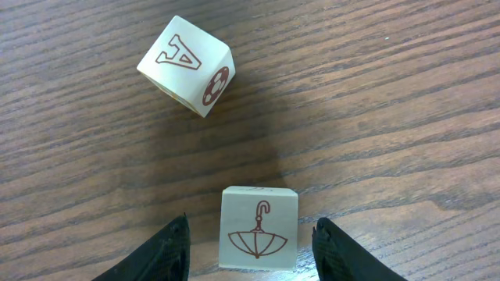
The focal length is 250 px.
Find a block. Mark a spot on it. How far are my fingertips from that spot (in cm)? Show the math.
Where the fingertips would meet: at (249, 230), depth ≈ 9.5 cm
Block: at (186, 65), depth ≈ 10.8 cm
Forward = object depth - fingertip depth = 10.8 - 9.5 = 1.3 cm
Right of the fingertips ≈ -2.7 cm
Down from the fingertips ≈ -6.6 cm
Distance = sqrt(forward^2 + right^2 + down^2) = sqrt(1.3^2 + (-2.7)^2 + (-6.6)^2) = 7.2 cm
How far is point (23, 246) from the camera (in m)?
0.13
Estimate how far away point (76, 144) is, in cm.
13.7
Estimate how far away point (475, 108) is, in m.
0.13
